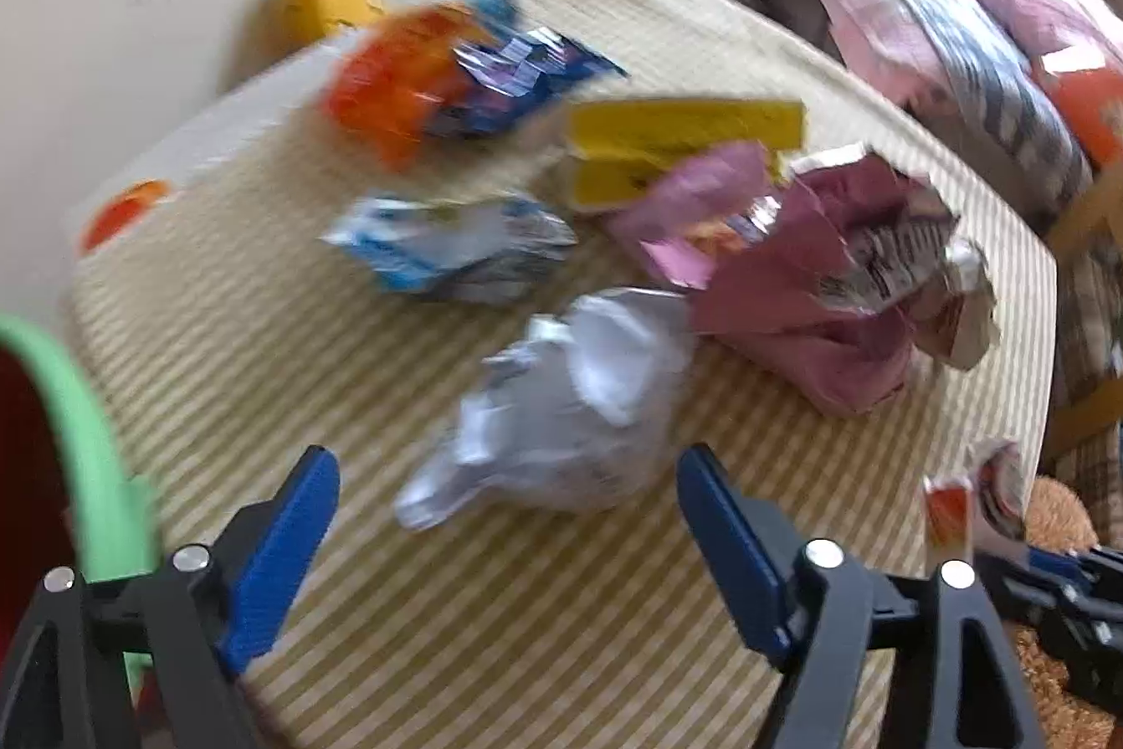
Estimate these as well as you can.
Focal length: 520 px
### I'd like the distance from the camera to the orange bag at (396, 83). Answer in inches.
9.6 inches

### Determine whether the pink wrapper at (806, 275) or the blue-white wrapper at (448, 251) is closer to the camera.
The pink wrapper

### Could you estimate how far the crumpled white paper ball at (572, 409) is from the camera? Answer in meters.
0.140 meters

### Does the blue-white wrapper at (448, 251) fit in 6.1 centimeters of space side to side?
Yes

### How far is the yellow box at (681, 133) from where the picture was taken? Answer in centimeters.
20.3 centimeters

